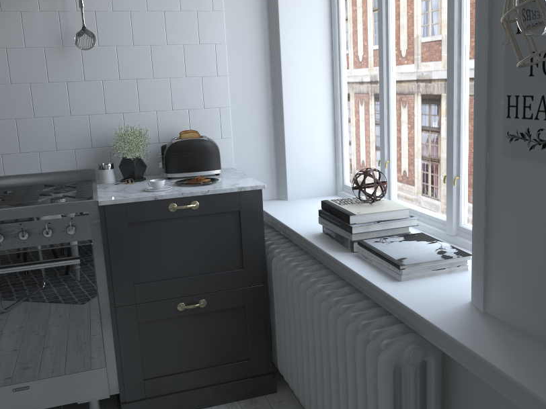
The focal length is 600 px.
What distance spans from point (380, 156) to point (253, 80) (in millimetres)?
870

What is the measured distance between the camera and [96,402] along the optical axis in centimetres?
272

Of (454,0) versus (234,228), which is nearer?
(454,0)

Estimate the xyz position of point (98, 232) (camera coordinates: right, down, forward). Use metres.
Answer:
(-0.74, 0.12, 2.56)

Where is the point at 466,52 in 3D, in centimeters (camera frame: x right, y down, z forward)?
(71, -56, 216)

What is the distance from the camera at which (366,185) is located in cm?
252

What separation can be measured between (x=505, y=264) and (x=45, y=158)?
2.32 metres

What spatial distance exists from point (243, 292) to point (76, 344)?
2.48ft

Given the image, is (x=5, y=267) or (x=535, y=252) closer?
(x=535, y=252)

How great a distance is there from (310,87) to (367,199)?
101 centimetres

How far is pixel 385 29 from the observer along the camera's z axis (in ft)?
8.80

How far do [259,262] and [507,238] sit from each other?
4.75 ft

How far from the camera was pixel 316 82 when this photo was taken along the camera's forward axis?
3264 mm

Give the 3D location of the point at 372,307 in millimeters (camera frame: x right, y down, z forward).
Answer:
(346, 356, 2054)

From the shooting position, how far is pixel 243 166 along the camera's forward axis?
3322 mm

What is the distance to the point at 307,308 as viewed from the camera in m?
2.35

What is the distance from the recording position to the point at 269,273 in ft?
9.37

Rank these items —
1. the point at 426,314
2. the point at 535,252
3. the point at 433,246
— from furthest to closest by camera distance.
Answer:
1. the point at 433,246
2. the point at 426,314
3. the point at 535,252

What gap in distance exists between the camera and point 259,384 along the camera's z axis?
2884mm

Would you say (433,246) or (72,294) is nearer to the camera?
(433,246)

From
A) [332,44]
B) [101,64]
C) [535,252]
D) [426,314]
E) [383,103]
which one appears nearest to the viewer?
[535,252]

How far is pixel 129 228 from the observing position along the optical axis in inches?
102

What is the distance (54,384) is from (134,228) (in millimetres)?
753
